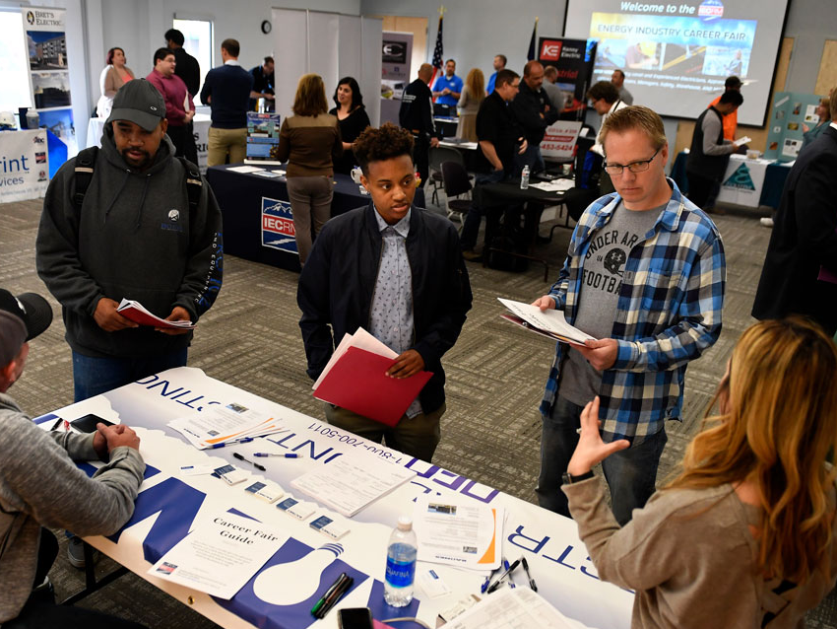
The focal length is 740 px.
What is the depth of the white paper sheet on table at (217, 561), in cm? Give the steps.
Edges: (148, 572), (287, 538)
True span ≈ 32.6 cm
Apparent span = √((287 - 148)² + (572 - 538)²) = 143 px
Distance from the camera = focal length × true span / apparent span = 740 × 32.6 / 143 = 168.7 cm
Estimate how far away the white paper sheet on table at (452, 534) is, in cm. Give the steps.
Edges: (413, 528), (502, 528)
True span ≈ 21.9 cm
Apparent span = 502 - 413 = 89 px
Distance from the camera = focal length × true span / apparent span = 740 × 21.9 / 89 = 182.1 cm
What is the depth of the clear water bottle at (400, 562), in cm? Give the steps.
Edges: (405, 516), (396, 608)
True span ≈ 19.1 cm
Apparent span = √((405 - 396)² + (608 - 516)²) = 92 px
Distance from the camera = focal length × true span / apparent span = 740 × 19.1 / 92 = 153.6 cm
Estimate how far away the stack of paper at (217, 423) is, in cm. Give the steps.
Edges: (168, 423), (279, 427)
True span ≈ 33.9 cm
Apparent span = √((279 - 168)² + (427 - 423)²) = 111 px
Distance from the camera = focal length × true span / apparent span = 740 × 33.9 / 111 = 226.0 cm
